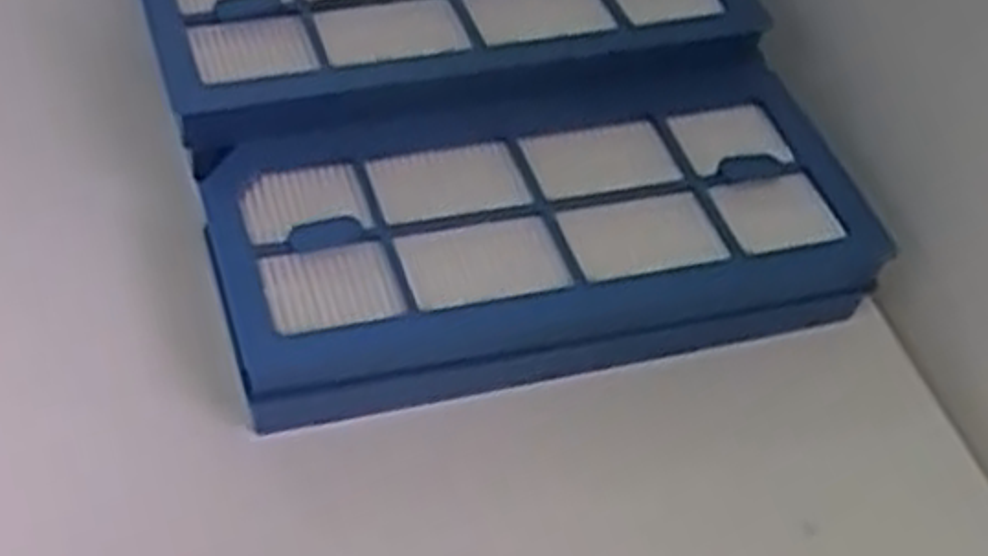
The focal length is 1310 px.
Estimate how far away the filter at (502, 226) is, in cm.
41.5
